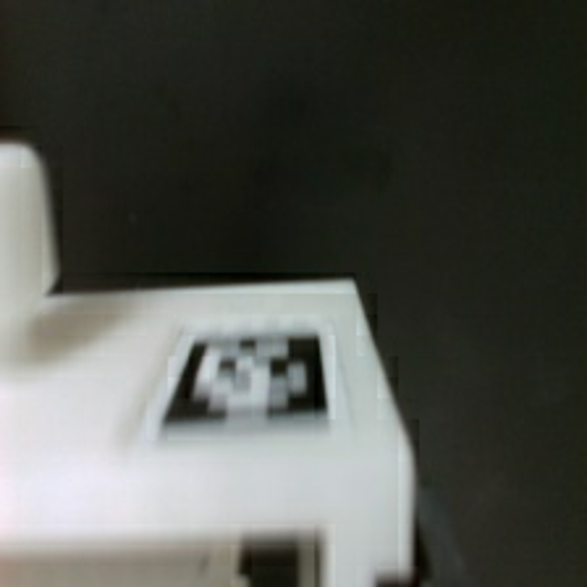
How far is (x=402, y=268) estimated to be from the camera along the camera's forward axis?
5.12 inches

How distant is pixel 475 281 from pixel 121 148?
4.36 inches

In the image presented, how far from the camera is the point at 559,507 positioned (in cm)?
14.5

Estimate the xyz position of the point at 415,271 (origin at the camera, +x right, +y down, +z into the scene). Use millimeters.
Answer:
(37, -3, 130)

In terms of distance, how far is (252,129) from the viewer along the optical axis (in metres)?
0.12

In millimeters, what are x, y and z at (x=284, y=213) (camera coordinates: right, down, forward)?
(-4, -13, 127)

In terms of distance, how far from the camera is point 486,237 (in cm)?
12.9

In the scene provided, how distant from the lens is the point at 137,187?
12.5 centimetres

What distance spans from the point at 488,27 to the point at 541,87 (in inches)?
0.75

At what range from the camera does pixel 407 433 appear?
0.14 metres

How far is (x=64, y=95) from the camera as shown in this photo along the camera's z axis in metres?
0.12

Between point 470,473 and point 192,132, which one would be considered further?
point 470,473

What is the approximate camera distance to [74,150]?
0.403ft

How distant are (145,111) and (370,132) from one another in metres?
0.07

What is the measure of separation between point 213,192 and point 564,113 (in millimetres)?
105

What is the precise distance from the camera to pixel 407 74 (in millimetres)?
121

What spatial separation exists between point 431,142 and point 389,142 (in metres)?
0.01

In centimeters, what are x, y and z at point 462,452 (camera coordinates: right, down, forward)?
(5.6, 3.1, 14.1)

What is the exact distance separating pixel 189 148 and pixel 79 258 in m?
0.04

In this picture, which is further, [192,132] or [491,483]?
[491,483]
